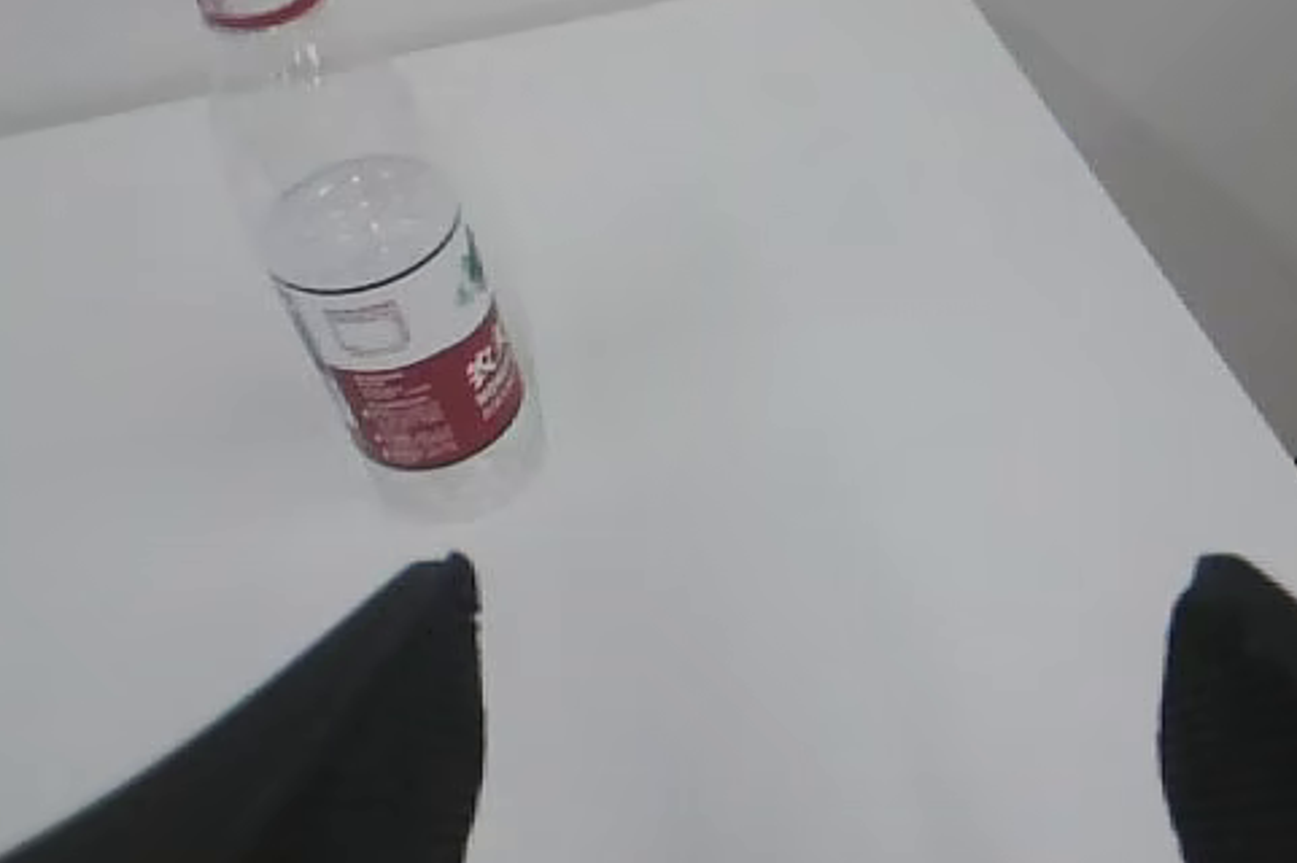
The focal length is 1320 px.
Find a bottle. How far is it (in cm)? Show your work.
Location: (362, 233)
Opposite edges: (262, 262), (443, 179)
Apparent size = √((443 - 262)² + (262 - 179)²) = 199 px
True size ≈ 5.8 cm
Distance = focal length × true size / apparent size = 1320 × 5.8 / 199 = 38.5 cm
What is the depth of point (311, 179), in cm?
38.2
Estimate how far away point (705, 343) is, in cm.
54.6
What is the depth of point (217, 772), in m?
0.080
